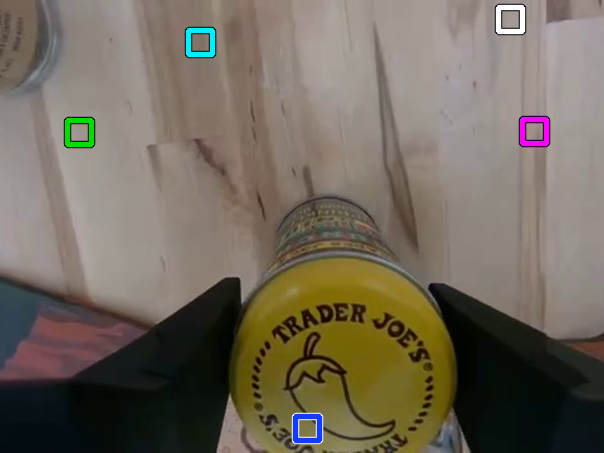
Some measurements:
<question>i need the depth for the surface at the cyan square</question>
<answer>17.6 cm.</answer>
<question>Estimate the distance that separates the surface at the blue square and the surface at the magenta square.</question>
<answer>About 15.7 cm.</answer>
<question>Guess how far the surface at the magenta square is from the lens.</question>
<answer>Roughly 17.5 cm.</answer>
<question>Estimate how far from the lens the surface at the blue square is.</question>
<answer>8.5 cm.</answer>
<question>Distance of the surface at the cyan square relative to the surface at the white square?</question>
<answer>The distance is about 12.9 cm.</answer>
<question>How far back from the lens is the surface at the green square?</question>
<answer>Roughly 18.7 cm.</answer>
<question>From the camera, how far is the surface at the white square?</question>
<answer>It's 16.6 cm away.</answer>
